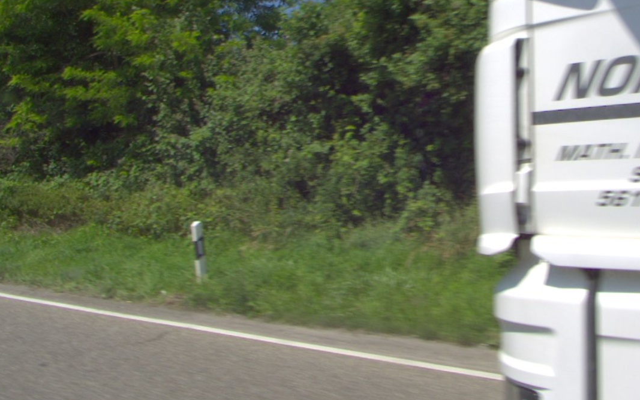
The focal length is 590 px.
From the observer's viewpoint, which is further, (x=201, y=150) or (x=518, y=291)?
(x=201, y=150)

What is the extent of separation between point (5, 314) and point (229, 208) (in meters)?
4.03

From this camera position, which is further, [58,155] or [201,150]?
[58,155]

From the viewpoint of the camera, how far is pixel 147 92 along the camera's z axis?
15.2 metres

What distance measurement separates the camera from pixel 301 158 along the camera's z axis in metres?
10.7

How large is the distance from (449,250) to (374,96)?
11.9 feet

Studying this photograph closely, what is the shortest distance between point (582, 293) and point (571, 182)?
210 cm

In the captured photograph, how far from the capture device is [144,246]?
1160 cm

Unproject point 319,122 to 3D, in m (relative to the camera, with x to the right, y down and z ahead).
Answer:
(0.00, -1.45, 11.43)

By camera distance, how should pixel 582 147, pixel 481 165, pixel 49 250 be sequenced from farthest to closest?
pixel 49 250
pixel 481 165
pixel 582 147

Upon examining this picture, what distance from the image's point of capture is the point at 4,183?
55.1ft

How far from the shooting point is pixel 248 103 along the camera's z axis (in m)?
12.6

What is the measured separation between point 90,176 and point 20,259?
459 cm

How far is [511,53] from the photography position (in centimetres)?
852

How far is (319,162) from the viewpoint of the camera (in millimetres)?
11400

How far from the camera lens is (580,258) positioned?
7.46 meters

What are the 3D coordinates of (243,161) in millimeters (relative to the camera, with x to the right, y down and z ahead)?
(-1540, -767, 12285)

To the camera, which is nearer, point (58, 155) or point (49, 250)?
point (49, 250)

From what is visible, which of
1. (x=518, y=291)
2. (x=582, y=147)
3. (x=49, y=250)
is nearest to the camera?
(x=518, y=291)

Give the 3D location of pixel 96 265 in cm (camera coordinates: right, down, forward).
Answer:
(-336, 95, 931)

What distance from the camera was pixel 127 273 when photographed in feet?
29.8

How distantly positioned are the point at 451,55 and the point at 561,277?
3.54 metres

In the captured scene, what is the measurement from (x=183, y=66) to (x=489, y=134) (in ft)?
26.2
